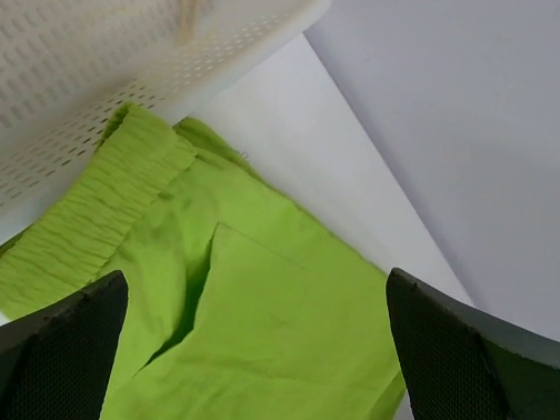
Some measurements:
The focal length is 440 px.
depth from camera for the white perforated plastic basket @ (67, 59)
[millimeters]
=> Close to 309 millimeters.
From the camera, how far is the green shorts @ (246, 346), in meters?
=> 0.398 meters.
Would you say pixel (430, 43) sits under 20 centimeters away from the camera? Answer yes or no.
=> No.
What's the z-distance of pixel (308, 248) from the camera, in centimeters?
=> About 43.9 centimeters.
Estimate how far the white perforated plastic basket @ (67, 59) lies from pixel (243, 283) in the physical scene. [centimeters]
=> About 22.8 centimeters apart.
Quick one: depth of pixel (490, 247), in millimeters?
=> 559 millimeters, roughly.
